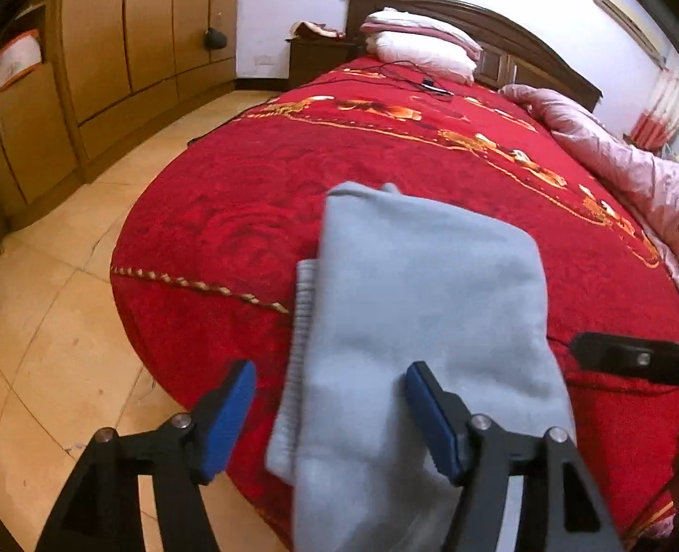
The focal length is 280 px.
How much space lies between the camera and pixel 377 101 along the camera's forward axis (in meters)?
0.462

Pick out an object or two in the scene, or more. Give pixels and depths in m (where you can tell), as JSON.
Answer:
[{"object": "light blue pants", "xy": [414, 299], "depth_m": 0.131}, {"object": "pink quilt", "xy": [618, 160]}, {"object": "red rose-patterned bedspread", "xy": [230, 216], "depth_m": 0.197}]

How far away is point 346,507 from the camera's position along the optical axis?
83 millimetres

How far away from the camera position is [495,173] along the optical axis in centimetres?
31.9

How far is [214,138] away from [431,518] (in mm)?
415

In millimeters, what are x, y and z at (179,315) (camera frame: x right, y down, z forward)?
(-108, 26, 169)

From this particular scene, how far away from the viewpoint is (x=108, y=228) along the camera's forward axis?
0.804 meters

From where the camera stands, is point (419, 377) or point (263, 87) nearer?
point (419, 377)

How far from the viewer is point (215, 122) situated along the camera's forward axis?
4.871ft

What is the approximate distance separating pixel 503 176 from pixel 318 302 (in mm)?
333

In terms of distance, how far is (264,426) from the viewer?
13.9 cm

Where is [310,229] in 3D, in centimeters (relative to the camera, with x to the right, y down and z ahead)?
(-2.0, -3.3, 19.8)

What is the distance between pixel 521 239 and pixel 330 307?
0.125 meters

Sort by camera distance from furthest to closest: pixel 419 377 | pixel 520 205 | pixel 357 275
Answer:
1. pixel 520 205
2. pixel 357 275
3. pixel 419 377

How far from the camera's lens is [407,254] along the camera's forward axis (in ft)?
0.467

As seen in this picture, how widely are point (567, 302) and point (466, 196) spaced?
14.2 cm

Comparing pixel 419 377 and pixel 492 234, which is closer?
pixel 419 377

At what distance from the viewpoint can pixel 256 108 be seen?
407 millimetres
